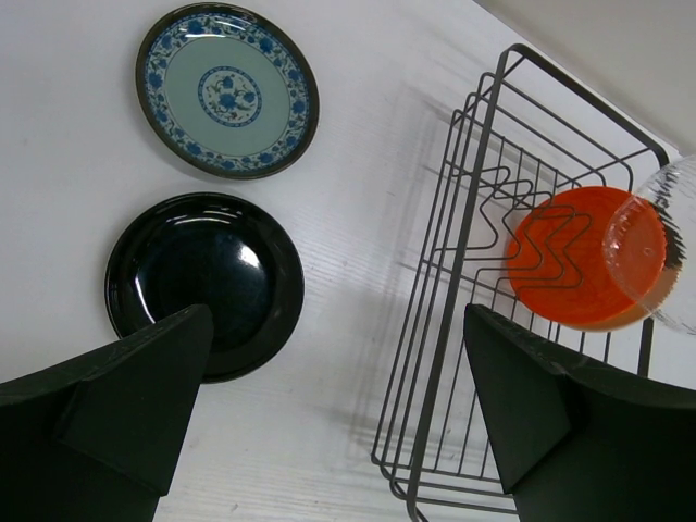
<question>On which side should I place a label so it stays clear of the black plate near (213, 250), left or right?</question>
<answer>right</answer>
<question>Is the black plate near (213, 250)'s pixel x-coordinate less than half the image width?</question>
<answer>yes</answer>
<question>Would taping a card over the right half of the image leave the rack near (506, 163) mostly uncovered?</question>
<answer>no</answer>
